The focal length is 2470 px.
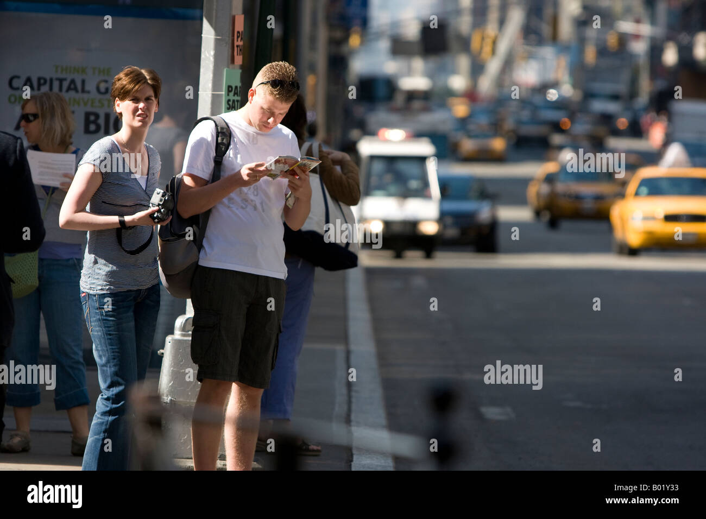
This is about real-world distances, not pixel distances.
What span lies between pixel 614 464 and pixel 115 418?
476 cm

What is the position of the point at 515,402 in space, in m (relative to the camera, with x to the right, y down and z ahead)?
(1.23, 1.08, 18.81)

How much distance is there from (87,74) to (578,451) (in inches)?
173

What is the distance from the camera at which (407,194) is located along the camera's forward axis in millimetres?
46062

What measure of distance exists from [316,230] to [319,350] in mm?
9179

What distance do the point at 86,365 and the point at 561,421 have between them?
11.3ft

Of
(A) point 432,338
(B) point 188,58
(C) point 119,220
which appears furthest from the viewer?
(A) point 432,338

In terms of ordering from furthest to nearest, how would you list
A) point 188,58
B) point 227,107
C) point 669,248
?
point 669,248 > point 188,58 > point 227,107

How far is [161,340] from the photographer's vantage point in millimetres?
17422

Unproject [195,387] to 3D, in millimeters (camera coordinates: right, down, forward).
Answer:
(-788, 644, 12406)

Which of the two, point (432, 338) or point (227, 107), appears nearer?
point (227, 107)

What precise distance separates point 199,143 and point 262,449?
144 inches

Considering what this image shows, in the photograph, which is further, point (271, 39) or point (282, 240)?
point (271, 39)

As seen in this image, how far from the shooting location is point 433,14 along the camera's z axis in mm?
40625

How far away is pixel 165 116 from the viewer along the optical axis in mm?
16703

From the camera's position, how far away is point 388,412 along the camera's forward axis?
17.9 m

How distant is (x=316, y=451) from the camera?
14.4 metres

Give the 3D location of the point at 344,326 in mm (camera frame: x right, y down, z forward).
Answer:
(-96, 718, 26484)

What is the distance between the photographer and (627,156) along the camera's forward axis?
78.9 metres

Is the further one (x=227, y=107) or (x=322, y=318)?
(x=322, y=318)

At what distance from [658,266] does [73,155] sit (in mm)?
29247

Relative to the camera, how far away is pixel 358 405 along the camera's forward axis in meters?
18.0

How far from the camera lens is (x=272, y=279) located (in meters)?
10.8
